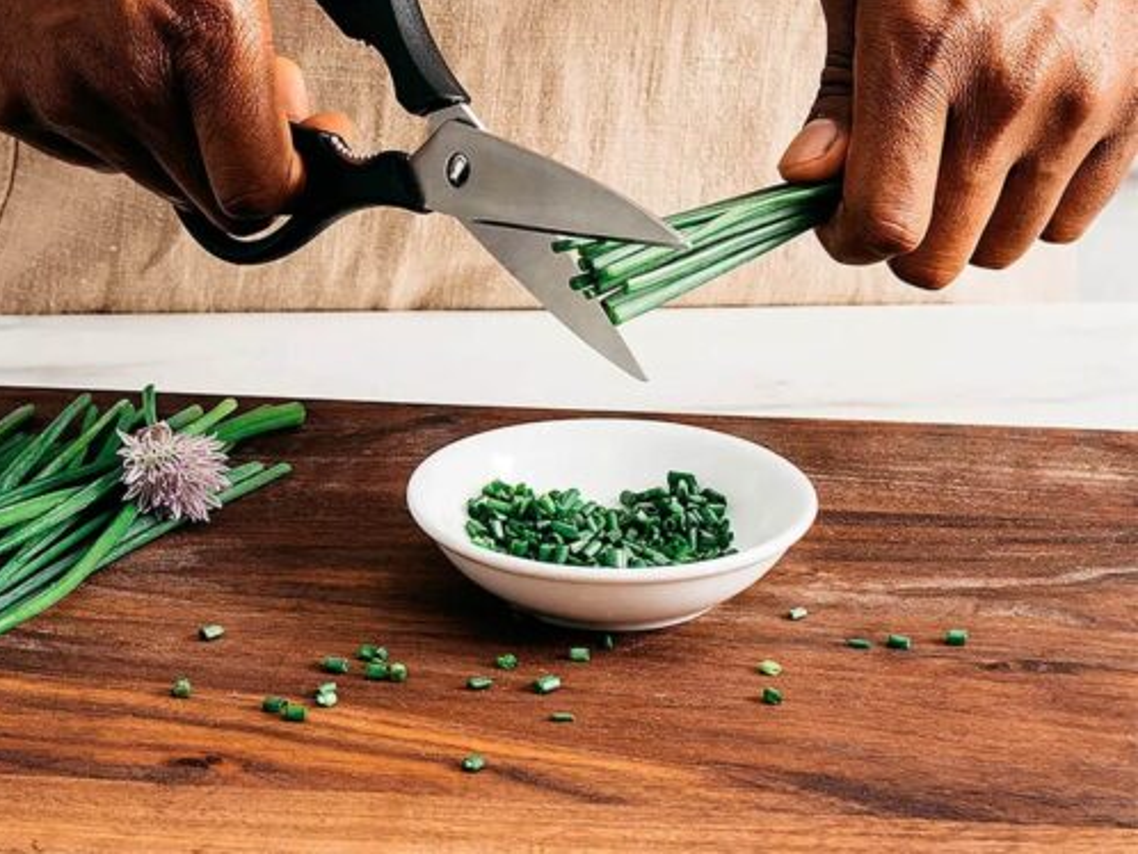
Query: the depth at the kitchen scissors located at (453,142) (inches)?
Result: 31.2 inches
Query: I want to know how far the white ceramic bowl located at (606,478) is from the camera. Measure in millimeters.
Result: 871 millimeters
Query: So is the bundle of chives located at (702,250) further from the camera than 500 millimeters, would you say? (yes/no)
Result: yes
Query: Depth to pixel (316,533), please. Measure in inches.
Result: 33.4 inches
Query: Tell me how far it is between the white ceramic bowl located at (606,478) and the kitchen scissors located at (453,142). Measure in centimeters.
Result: 13.8 centimeters
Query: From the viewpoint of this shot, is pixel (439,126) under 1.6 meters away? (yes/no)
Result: yes
